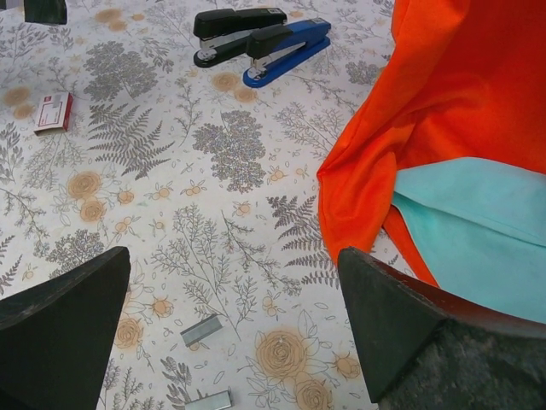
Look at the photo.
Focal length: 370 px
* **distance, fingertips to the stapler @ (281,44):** 16.2 inches
